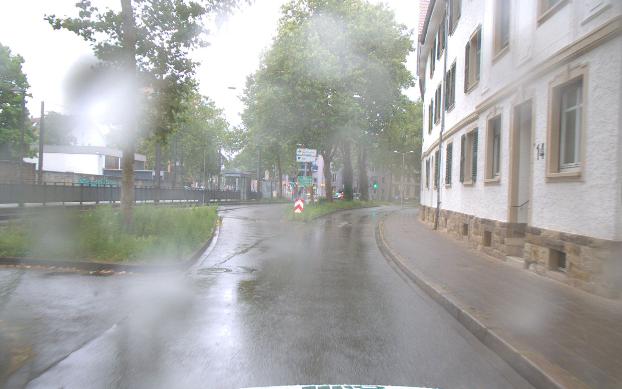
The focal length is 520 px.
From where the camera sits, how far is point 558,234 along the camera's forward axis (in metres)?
9.17

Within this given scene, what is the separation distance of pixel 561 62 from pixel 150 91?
10.00 meters

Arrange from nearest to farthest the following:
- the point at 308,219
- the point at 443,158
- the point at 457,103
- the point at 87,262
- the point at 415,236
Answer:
1. the point at 87,262
2. the point at 415,236
3. the point at 457,103
4. the point at 443,158
5. the point at 308,219

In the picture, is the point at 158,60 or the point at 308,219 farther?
the point at 308,219

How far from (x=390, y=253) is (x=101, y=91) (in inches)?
362

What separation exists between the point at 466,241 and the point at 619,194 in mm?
9067

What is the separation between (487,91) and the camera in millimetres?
14236

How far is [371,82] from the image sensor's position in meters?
49.0

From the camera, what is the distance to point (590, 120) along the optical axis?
8.28m

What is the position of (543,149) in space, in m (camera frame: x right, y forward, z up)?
(4.41, 10.15, 0.77)

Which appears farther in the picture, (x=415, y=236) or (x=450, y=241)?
(x=415, y=236)

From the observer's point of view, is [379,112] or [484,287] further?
[379,112]

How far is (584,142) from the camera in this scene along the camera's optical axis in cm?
845

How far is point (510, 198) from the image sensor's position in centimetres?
1204

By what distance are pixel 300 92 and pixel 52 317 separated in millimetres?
32355

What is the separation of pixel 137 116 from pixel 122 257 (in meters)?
5.32

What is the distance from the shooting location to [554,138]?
9.70 metres

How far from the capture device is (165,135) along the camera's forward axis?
14.8 meters

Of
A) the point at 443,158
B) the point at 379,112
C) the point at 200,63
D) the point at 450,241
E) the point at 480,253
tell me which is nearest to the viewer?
the point at 480,253

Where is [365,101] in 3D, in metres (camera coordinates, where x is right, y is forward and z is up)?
(4.04, 42.88, 7.04)

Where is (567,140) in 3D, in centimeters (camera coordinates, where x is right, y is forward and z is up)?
(463, 964, 89)

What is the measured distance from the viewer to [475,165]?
15861 millimetres

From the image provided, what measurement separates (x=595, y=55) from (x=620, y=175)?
6.54ft
